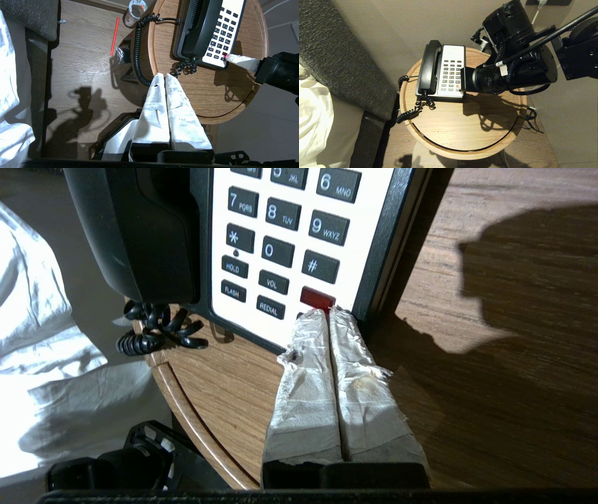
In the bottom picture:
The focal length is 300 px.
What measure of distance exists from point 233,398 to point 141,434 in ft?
1.402

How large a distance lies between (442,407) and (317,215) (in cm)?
10.5

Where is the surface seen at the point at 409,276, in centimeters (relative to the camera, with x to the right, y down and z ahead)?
(4.7, -2.6, 13.1)

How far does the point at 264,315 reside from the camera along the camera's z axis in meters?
0.137

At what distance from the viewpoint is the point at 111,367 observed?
58.0cm

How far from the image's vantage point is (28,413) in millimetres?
493

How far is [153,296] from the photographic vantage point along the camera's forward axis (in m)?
0.144

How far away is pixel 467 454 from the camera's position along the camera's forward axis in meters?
0.144

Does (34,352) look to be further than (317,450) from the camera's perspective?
Yes

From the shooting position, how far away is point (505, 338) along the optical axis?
12.0cm

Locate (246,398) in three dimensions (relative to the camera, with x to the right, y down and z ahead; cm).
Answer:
(-3.8, 4.1, 20.2)

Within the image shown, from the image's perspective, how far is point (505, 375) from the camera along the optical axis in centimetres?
12.5

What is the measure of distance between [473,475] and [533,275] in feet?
0.322

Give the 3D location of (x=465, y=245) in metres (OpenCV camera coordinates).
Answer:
(0.064, -0.036, 0.117)

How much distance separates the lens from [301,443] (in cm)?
7.0

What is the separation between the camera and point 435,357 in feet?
0.447

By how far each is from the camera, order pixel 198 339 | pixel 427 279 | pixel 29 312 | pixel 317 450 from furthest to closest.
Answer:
pixel 29 312 > pixel 198 339 > pixel 427 279 > pixel 317 450

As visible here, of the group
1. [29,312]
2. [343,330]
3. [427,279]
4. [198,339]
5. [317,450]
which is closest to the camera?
[317,450]

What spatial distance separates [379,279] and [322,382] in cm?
4.5

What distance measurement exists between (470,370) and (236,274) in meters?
0.112

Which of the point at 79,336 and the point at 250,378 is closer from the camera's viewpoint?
the point at 250,378

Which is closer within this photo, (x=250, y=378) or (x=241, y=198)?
(x=241, y=198)

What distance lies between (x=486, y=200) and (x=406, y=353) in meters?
0.070
